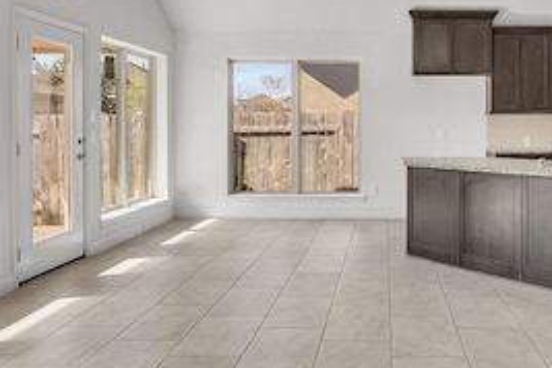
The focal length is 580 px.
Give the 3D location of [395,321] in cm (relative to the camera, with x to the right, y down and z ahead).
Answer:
(79, 87, 371)

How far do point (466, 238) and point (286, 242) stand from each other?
2.12 metres

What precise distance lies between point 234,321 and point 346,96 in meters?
4.64

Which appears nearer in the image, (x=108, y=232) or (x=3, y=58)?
(x=3, y=58)

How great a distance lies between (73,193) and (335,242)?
258cm

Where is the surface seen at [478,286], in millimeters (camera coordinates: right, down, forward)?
(1590, 793, 4388)

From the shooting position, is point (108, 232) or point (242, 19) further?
point (242, 19)

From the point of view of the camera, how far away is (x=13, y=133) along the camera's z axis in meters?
4.73

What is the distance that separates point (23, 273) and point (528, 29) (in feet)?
19.9

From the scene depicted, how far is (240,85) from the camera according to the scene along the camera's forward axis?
8.09m

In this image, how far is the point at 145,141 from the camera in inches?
309

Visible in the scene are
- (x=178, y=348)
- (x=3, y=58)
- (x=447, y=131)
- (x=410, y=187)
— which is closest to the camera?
(x=178, y=348)

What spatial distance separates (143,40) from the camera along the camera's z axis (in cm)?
696

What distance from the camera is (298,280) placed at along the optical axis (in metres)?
4.83

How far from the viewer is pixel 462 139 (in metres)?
7.45

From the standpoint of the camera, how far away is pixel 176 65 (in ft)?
26.3

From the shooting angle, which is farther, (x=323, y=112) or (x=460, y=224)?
(x=323, y=112)

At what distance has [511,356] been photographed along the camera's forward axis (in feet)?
10.0

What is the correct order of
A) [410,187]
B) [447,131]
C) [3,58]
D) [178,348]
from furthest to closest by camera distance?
[447,131], [410,187], [3,58], [178,348]

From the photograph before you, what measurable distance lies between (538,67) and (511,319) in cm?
448

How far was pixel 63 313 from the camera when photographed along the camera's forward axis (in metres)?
4.26

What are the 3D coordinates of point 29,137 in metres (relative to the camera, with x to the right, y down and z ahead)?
(-1.86, -0.39, 4.94)

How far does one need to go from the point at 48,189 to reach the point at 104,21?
1.76m
